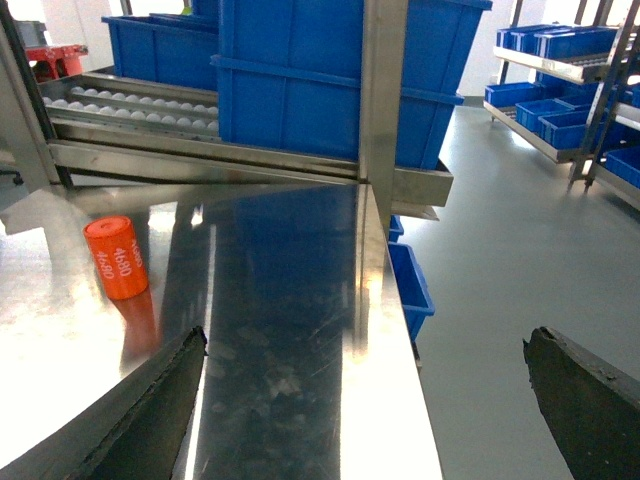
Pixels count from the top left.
Question: How far does the capacitor extend at its longest? I need it in m.
Answer: 0.09 m.

Question: For this image, determine the depth of the capacitor. I need it in m.
Answer: 0.42 m.

